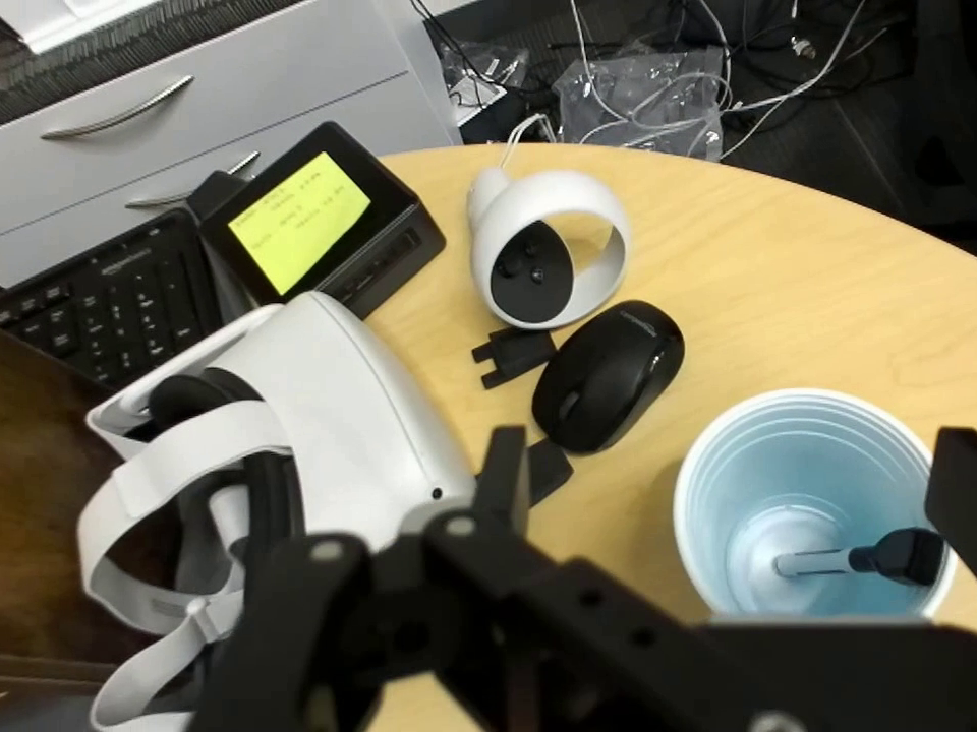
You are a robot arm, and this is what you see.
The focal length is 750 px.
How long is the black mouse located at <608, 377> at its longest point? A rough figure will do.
9 cm
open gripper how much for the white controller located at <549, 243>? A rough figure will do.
9 cm
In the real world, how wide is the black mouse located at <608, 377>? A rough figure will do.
6 cm
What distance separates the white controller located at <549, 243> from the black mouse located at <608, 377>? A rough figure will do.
10 cm
